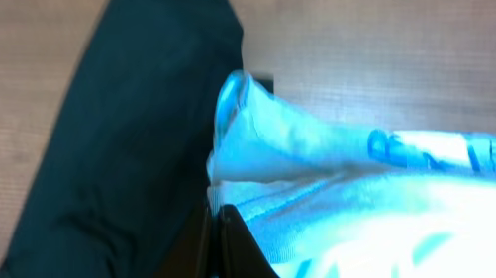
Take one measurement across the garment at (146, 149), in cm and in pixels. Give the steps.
Actual span ≈ 16.9 cm
Endpoints: (59, 115), (205, 173)
Span in pixels = √((205 − 59)² + (173 − 115)²) = 157 px
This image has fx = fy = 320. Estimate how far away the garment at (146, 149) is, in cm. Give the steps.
Depth = focal length × actual span / span in pixels = 320 × 16.9 / 157 = 34.4 cm
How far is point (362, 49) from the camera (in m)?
0.322
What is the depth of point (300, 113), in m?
0.321
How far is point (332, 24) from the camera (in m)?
0.328
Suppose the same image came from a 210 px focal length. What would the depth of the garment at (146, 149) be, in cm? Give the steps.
Depth = focal length × actual span / span in pixels = 210 × 16.9 / 157 = 22.6 cm
